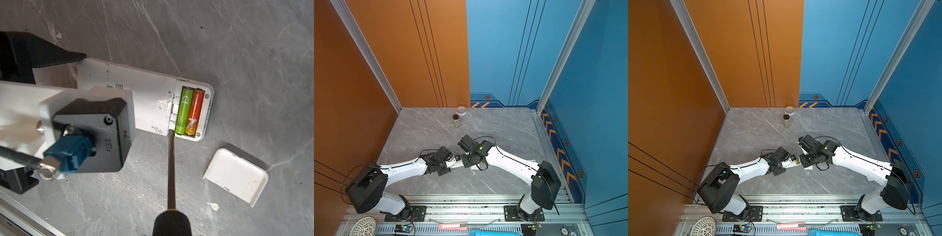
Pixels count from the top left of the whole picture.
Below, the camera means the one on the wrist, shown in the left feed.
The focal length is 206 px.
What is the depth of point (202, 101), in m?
0.196
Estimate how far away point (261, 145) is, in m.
0.208
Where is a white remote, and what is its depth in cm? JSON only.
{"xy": [139, 94], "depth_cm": 20.2}
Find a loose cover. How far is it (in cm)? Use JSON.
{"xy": [236, 175], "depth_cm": 21.2}
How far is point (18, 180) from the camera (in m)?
0.144
